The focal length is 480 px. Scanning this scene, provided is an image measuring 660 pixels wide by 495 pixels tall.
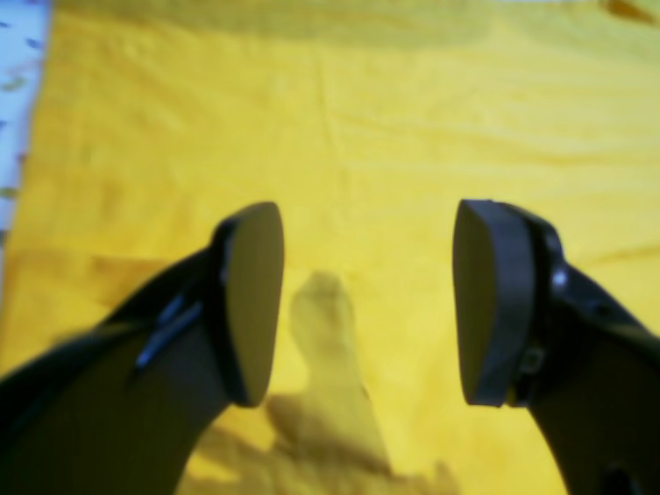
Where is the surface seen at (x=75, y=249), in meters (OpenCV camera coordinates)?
(-0.104, 0.001, 0.209)

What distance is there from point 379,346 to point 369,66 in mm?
183

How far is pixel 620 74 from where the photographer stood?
13.18 inches

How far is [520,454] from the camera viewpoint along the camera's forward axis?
18.3 centimetres

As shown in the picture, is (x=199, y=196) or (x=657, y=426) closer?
(x=657, y=426)

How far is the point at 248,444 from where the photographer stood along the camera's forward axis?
0.576 feet

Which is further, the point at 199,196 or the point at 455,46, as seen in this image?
the point at 455,46

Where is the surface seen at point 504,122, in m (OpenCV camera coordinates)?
(0.108, -0.077, 0.288)

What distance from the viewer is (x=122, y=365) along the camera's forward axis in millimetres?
70

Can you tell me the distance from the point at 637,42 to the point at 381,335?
1.117 feet

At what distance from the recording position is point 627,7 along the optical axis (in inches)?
15.34

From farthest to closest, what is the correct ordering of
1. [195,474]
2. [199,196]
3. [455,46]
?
[455,46]
[199,196]
[195,474]

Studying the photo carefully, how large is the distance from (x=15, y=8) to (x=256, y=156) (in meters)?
0.159

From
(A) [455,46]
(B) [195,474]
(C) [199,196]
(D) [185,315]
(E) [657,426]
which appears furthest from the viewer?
(A) [455,46]

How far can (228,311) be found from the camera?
88mm

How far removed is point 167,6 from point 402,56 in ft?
0.472

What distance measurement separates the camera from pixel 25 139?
236 mm

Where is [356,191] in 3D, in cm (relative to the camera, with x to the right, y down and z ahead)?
(1.4, -2.8, 24.4)

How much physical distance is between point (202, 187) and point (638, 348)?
0.205 m

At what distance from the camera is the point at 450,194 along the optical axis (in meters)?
0.250

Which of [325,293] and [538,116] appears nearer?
[325,293]

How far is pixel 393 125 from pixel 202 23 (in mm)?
130

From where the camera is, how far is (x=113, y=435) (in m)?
0.068
